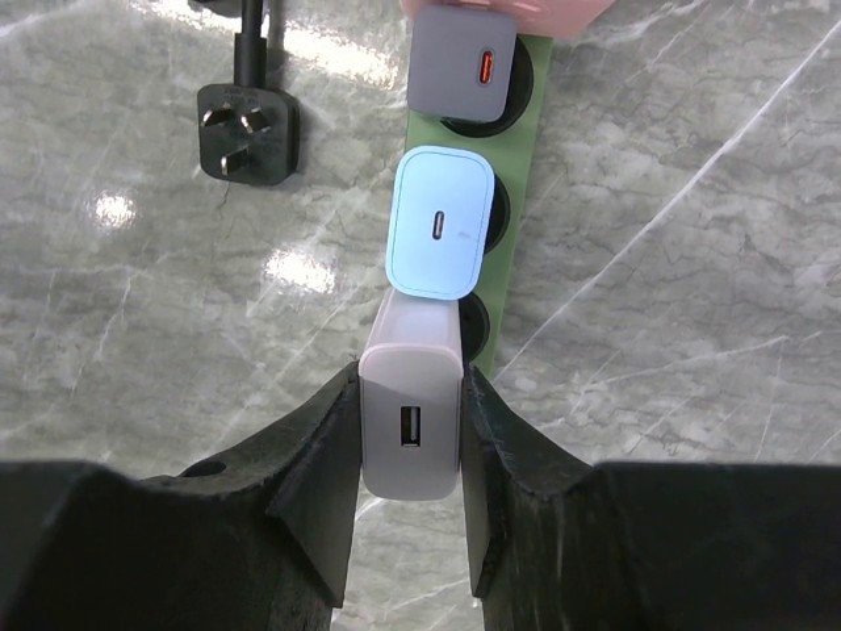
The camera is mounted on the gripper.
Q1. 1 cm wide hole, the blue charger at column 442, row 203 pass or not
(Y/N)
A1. N

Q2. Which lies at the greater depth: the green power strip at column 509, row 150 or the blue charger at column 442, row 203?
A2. green power strip

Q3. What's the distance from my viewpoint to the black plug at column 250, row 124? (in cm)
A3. 18

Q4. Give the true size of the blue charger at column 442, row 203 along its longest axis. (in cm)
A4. 4

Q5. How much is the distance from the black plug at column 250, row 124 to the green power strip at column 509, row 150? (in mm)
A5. 91

